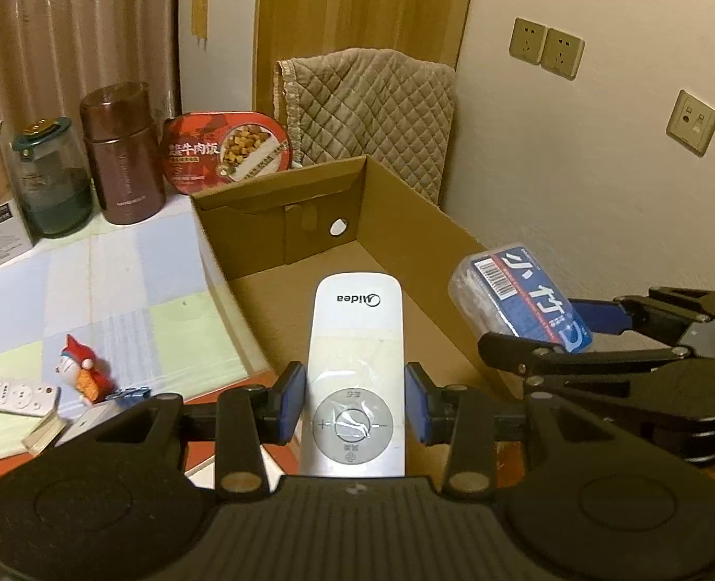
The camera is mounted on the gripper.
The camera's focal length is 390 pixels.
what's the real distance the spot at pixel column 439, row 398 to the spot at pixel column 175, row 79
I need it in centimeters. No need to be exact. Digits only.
147

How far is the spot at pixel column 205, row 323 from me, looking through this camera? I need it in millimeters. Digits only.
408

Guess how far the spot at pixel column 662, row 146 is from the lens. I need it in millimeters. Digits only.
501

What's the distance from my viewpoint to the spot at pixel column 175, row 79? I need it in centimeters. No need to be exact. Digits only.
115

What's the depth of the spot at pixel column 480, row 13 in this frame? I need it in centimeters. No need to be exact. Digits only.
70

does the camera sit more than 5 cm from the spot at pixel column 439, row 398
yep

